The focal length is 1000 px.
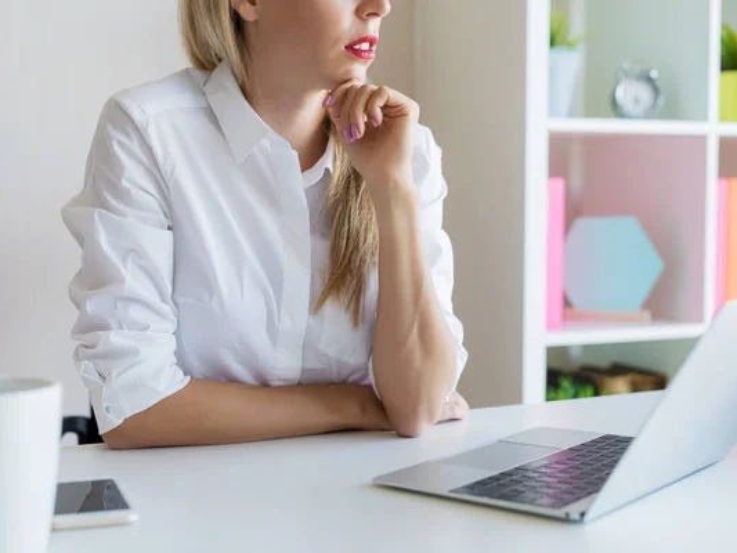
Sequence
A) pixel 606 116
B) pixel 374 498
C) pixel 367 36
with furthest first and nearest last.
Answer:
pixel 606 116 → pixel 367 36 → pixel 374 498

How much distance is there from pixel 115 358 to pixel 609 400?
65cm

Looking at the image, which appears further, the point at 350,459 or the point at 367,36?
the point at 367,36

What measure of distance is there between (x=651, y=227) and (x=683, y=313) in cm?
23

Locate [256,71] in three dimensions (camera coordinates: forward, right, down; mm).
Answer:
(1488, -167, -306)

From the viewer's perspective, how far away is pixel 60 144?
2.03 metres

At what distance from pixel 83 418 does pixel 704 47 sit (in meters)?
1.60

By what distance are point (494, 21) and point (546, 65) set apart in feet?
0.57

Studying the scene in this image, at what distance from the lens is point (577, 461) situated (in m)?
0.92

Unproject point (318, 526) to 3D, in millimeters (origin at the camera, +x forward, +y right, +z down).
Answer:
(746, -37, 187)

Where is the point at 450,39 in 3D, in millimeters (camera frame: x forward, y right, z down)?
(2320, 190, -553)

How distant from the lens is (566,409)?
4.13 ft

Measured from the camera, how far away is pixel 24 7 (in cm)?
198

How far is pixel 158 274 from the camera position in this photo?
1264 mm

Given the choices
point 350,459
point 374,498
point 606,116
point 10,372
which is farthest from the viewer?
point 606,116

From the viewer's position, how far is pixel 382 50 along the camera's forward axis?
2.36 m

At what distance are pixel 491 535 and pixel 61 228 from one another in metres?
1.53

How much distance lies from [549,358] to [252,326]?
1330 mm

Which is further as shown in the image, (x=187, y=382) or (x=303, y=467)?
(x=187, y=382)

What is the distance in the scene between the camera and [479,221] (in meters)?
2.26

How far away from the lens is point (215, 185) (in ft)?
4.46

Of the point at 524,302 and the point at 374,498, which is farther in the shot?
the point at 524,302

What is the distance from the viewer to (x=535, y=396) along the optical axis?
2135 millimetres
